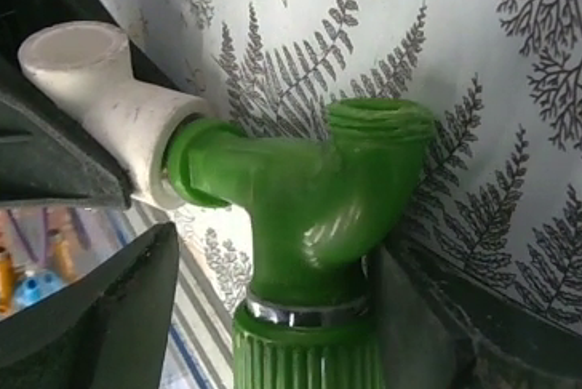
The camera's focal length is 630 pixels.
L/R offset from the gripper to the green faucet at (310, 205): Right by 8 mm
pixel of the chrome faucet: Not in frame
